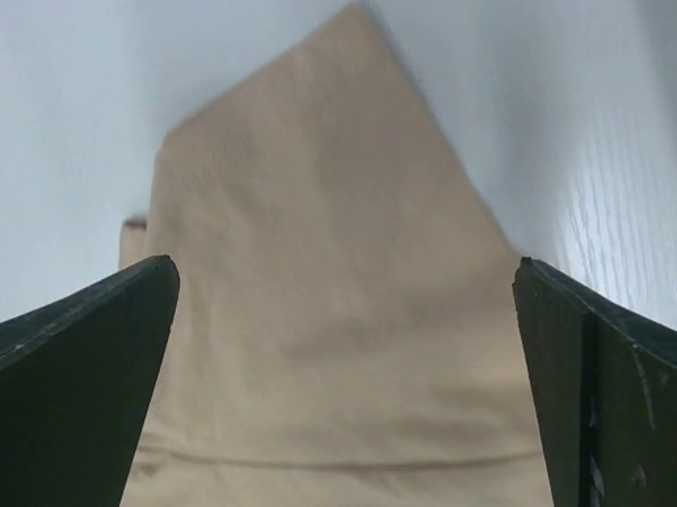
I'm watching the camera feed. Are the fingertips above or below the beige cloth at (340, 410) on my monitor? above
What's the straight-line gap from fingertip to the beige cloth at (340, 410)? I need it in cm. 10.4 centimeters
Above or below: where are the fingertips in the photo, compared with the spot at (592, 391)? above
